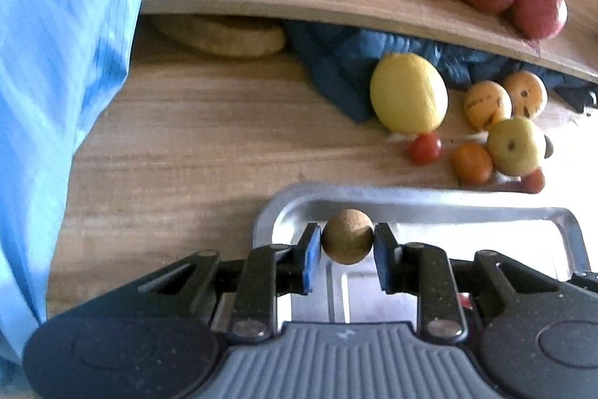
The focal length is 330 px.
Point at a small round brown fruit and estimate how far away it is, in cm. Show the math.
Location: (347, 242)
Edges: (347, 208), (347, 265)
Size in the image = 265 − 208 = 57 px
True size ≈ 2.5 cm
Depth = focal length × true size ÷ size in the image = 330 × 2.5 ÷ 57 = 14.5 cm
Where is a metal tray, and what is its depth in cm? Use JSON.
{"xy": [416, 197], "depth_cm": 21.3}
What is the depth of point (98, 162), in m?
0.164
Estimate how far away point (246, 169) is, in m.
0.200
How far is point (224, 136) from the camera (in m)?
0.206
